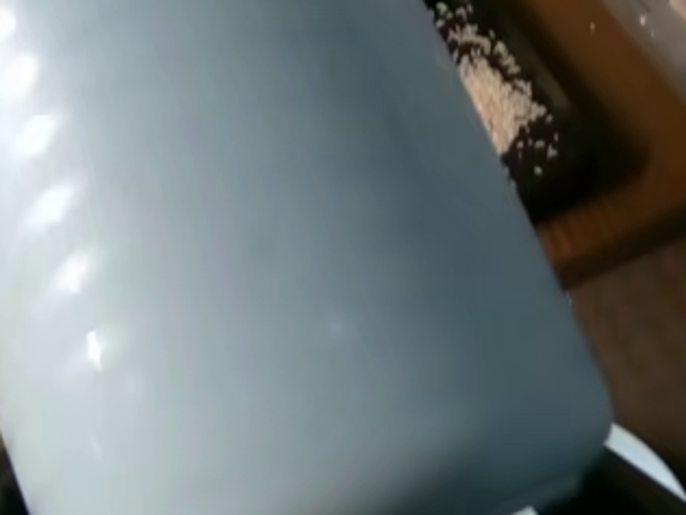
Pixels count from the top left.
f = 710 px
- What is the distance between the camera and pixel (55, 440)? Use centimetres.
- About 6.7 cm.
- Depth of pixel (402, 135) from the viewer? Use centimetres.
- Depth: 7.0 cm.
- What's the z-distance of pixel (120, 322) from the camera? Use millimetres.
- About 63 mm.
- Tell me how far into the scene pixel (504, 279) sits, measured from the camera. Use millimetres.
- Depth: 70 mm.
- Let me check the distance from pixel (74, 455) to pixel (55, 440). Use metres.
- Just about 0.003 m.
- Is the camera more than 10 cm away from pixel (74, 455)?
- no
